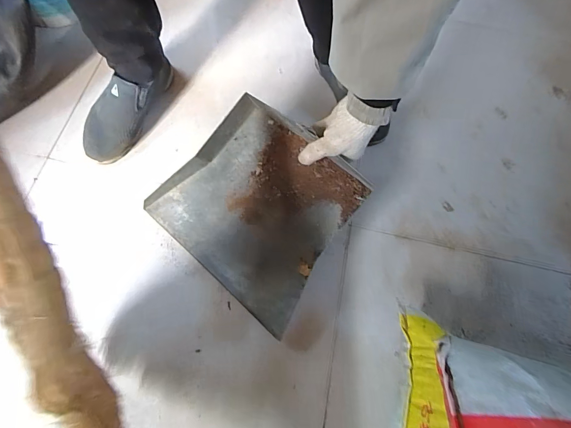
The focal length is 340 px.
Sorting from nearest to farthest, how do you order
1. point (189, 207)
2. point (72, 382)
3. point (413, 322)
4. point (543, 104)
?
1. point (72, 382)
2. point (413, 322)
3. point (189, 207)
4. point (543, 104)

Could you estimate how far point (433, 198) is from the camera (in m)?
0.695

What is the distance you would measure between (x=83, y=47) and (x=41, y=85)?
5.21 inches

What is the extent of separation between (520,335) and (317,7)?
639 millimetres

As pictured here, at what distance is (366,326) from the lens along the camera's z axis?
59.2cm

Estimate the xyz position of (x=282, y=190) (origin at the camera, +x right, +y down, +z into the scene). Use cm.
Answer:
(-0.7, -4.1, 59.0)

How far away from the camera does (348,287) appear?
61.3 centimetres

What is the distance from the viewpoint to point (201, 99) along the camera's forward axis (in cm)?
73.8

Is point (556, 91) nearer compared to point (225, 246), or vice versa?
point (225, 246)

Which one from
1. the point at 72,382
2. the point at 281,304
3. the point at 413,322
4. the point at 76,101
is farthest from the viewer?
the point at 76,101

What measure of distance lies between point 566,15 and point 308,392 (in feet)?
3.972

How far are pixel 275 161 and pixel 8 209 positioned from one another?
406mm

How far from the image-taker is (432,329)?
0.476 m

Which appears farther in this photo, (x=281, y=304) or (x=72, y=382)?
(x=281, y=304)

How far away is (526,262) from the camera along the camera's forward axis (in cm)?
67.1

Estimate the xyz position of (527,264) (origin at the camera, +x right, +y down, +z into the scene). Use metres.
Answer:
(0.454, 0.095, 0.670)

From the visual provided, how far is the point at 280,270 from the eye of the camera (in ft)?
1.845

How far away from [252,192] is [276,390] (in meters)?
0.326

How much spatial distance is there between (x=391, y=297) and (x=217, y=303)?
0.302 metres

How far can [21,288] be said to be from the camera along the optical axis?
0.253 metres

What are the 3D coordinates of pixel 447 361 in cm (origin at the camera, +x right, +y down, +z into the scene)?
(15.4, 14.0, 33.9)

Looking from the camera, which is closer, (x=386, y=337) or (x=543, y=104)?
(x=386, y=337)

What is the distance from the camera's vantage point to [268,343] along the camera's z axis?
0.573m
